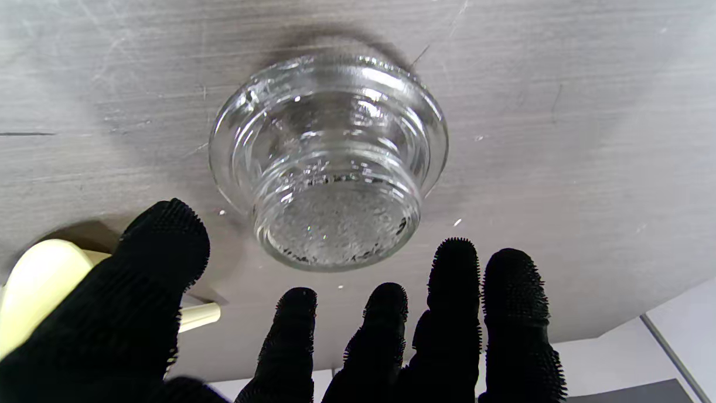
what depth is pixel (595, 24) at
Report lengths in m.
0.120 m

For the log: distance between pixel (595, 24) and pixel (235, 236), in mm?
198 mm

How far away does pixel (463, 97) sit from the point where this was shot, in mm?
137 mm

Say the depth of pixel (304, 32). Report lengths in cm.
11.0 cm

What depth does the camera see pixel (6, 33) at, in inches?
3.8 in

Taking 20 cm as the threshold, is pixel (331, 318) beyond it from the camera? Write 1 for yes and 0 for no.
1

